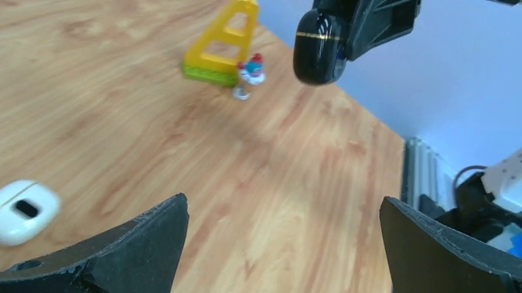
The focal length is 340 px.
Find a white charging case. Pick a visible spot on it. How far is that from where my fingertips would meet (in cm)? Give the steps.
Where the fingertips would meet: at (284, 203), depth ≈ 14.9 cm
White charging case: at (15, 211), depth ≈ 26.1 cm
Ahead = object depth - fingertip depth = 26.1 - 14.9 = 11.2 cm
Right of the fingertips ≈ -21.4 cm
Down from the fingertips ≈ 2.0 cm
Total distance = √(ahead² + right² + down²) = √(11.2² + (-21.4)² + 2.0²) = 24.2 cm
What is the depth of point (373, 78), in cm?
78.2
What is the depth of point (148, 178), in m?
0.368
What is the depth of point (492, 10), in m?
0.637
